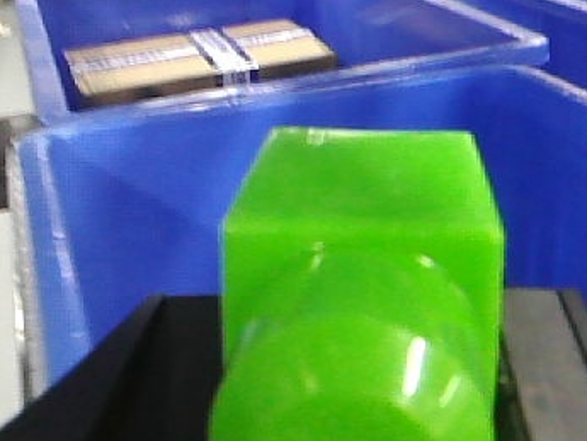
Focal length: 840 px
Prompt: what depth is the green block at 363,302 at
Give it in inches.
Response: 3 inches

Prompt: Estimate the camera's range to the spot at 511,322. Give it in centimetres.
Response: 10 centimetres

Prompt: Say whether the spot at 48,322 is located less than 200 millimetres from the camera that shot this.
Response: nope

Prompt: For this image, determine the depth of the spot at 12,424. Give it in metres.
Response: 0.09 metres

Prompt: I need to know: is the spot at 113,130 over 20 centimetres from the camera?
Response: yep

